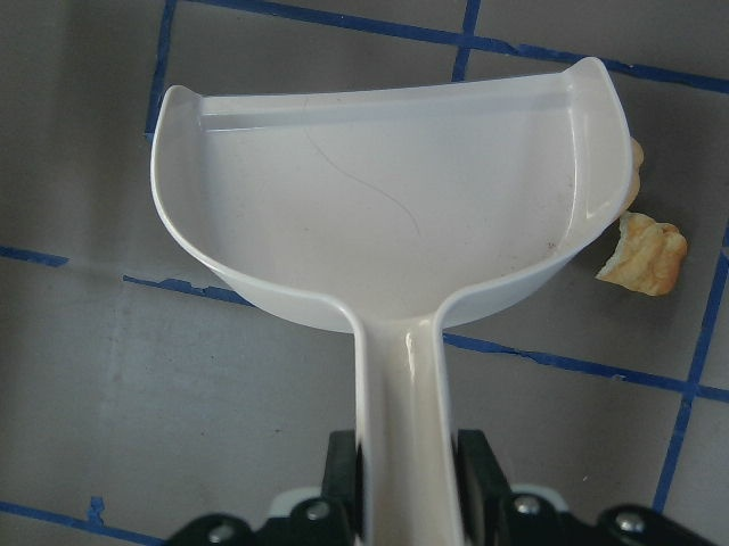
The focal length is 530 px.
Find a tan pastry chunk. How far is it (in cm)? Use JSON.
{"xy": [644, 264], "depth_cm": 40.9}
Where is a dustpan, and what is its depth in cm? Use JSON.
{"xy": [388, 216], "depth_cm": 21.7}
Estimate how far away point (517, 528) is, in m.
0.105
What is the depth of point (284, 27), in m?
0.430
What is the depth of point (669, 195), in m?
0.423
